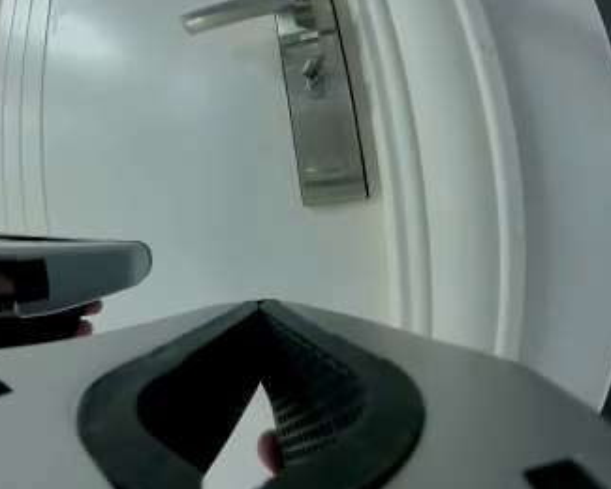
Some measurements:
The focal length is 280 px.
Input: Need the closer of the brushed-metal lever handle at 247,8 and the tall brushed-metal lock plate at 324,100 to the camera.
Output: The brushed-metal lever handle.
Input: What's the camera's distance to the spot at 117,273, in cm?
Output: 14 cm.
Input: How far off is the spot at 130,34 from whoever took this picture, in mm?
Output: 282 mm.
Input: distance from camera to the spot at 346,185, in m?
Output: 0.29 m.
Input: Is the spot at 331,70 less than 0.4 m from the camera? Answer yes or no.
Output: Yes.
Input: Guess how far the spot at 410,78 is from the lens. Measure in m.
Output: 0.23 m.
